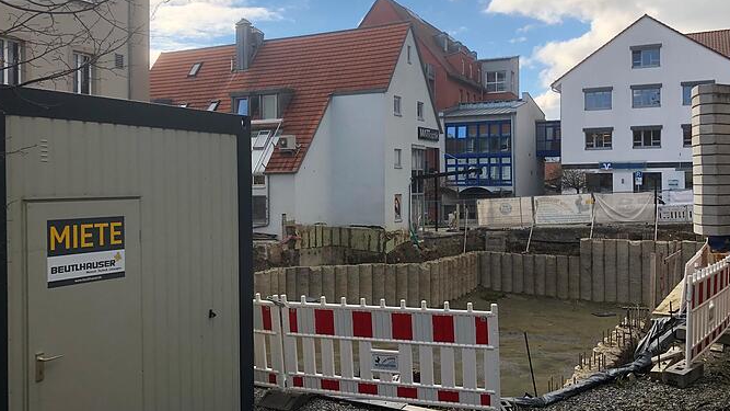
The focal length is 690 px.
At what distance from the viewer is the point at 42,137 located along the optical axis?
4430 mm

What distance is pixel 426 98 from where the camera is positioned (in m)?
32.1

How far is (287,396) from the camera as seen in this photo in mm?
7093

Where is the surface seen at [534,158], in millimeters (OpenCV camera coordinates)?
(12136, -3366, 48933)

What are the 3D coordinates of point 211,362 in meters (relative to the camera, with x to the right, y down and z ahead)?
(-1.29, 1.32, 5.77)

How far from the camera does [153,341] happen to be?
521 centimetres

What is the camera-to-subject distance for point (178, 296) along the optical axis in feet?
17.9

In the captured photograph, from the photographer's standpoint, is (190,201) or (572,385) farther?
(572,385)

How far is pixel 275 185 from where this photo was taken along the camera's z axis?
83.7 ft

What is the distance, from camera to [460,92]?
5122 cm

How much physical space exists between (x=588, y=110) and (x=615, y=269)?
2095 cm

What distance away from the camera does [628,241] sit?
24.1 m

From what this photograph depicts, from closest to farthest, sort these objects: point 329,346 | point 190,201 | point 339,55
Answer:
point 190,201 < point 329,346 < point 339,55

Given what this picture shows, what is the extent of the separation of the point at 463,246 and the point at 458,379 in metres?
13.5

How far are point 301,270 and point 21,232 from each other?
15.8 m

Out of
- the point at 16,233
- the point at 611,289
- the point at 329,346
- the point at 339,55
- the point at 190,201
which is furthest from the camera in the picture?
the point at 339,55

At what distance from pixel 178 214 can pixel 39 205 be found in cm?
122

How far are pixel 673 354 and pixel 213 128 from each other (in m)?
5.98

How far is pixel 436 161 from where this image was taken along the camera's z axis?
3553cm

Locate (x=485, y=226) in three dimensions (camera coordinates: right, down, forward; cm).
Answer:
(497, 86, 2823)

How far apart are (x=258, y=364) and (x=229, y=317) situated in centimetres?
161

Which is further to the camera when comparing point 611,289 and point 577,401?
point 611,289

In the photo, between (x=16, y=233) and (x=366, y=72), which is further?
(x=366, y=72)
